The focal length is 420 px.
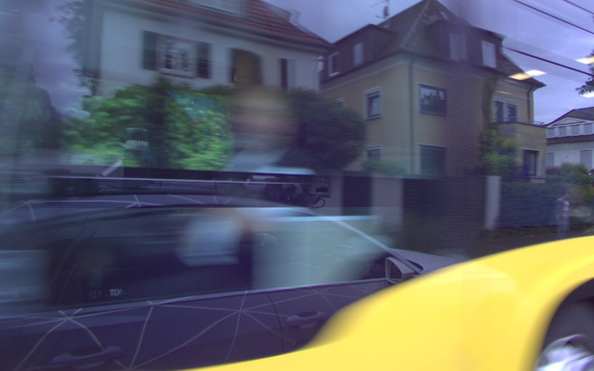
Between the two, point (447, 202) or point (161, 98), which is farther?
point (447, 202)

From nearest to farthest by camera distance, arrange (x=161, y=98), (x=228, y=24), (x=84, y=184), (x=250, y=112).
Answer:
(x=161, y=98), (x=228, y=24), (x=84, y=184), (x=250, y=112)

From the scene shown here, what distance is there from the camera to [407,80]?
162 centimetres

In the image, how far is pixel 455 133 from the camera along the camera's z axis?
61.7 inches

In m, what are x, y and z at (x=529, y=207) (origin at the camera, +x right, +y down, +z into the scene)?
(1.26, 0.12, 2.22)

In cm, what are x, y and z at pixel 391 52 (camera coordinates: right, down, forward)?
(39, -52, 169)

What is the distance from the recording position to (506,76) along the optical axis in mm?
4528

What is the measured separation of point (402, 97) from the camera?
5.33 ft

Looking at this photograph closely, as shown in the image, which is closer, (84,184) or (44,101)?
(84,184)

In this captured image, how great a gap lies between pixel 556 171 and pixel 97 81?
2.16 metres

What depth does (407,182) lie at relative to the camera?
137 cm

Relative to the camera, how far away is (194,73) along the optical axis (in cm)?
102

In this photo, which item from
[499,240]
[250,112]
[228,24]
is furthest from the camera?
[499,240]

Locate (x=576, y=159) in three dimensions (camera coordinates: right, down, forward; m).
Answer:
(4.54, -0.41, 6.62)

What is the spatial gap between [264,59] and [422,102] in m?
0.64

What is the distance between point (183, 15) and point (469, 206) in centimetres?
127

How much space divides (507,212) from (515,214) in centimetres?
5

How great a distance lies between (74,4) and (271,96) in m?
0.68

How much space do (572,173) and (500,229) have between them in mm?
5387

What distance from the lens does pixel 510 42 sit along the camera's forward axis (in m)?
1.67

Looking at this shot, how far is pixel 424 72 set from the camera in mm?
1533

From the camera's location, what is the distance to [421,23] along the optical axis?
155cm

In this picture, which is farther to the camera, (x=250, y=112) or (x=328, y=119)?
(x=250, y=112)
